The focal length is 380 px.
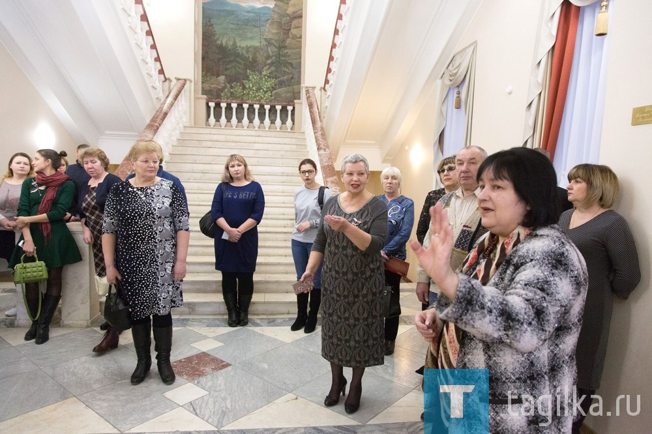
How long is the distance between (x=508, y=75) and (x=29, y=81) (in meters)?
6.54

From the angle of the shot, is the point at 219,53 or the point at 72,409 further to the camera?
the point at 219,53

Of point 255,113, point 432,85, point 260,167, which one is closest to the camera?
point 432,85

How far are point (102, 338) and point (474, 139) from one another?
449cm

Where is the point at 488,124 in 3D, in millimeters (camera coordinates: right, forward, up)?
(1843, 4277, 1057)

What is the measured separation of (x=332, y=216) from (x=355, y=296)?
25.5 inches

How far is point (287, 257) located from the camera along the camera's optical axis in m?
4.96

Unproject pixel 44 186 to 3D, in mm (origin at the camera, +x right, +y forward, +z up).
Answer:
(-2469, 3293, 271)

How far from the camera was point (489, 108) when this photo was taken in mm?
4270

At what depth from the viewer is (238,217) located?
3617 millimetres

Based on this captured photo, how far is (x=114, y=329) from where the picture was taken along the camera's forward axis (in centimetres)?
314

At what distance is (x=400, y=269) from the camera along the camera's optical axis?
2873 mm

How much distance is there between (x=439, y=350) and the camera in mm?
1408

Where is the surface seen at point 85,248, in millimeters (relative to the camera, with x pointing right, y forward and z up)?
(-2299, 3598, -303)

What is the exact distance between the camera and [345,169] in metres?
2.24

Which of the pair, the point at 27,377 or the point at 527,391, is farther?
the point at 27,377

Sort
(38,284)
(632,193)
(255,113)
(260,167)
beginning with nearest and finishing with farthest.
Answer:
(632,193)
(38,284)
(260,167)
(255,113)

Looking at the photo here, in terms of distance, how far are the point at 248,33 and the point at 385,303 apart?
965 cm

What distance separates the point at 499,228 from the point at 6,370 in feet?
11.4

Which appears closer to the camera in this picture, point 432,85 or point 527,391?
point 527,391

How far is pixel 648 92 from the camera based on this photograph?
7.01ft

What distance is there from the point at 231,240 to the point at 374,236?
1871 millimetres

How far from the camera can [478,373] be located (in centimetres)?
113
